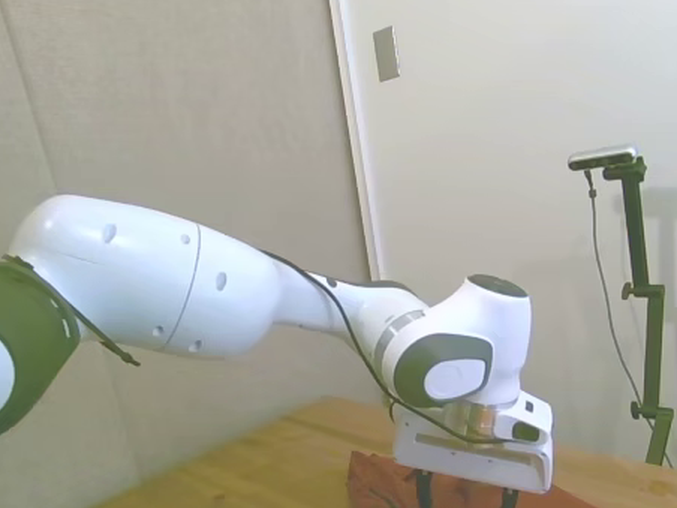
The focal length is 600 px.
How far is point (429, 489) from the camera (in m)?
0.758
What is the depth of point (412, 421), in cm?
71.8
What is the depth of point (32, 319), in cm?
36.1
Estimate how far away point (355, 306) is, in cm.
66.5
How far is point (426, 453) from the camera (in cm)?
73.0
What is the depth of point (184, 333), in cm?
45.8
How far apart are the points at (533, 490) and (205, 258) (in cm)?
46.7
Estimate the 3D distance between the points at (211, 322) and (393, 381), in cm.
20.0
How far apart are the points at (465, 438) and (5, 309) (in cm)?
47.7
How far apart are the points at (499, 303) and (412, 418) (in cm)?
19.2
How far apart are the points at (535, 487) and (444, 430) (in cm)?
12.8
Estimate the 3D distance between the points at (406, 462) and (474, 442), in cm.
9.9
